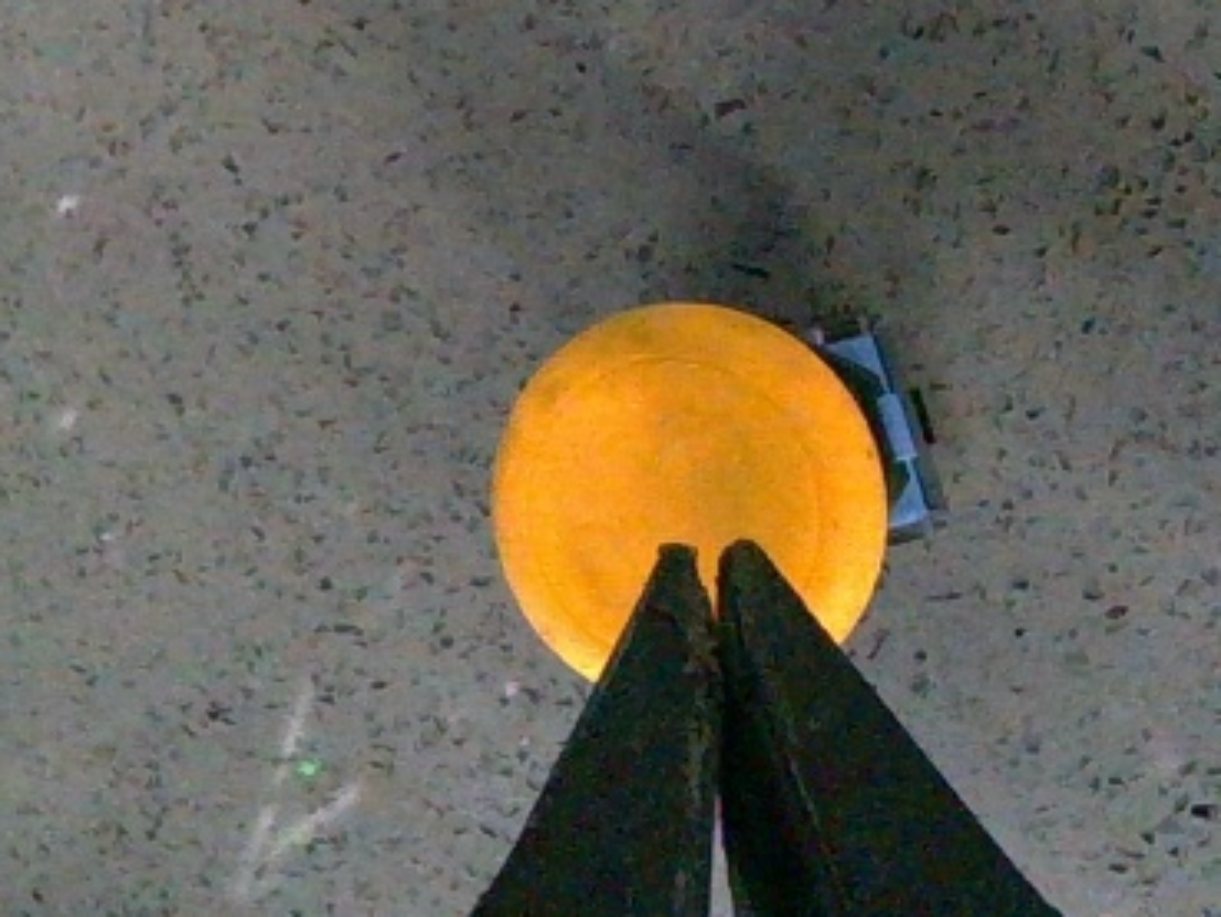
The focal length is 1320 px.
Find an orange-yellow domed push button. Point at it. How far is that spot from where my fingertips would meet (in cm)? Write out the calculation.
Where the fingertips would meet: pixel (710, 583), depth: about 10.0 cm
Orange-yellow domed push button: pixel (689, 422), depth: about 11.5 cm
Ahead = object depth - fingertip depth = 11.5 - 10.0 = 1.5 cm
Right of the fingertips: about -0.1 cm
Down from the fingertips: about -1.1 cm
Straight-line distance = sqrt(ahead^2 + right^2 + down^2) = sqrt(1.5^2 + (-0.1)^2 + (-1.1)^2) = 1.9 cm
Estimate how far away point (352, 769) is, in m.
0.20
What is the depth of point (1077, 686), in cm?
17.2
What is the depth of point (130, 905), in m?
0.21
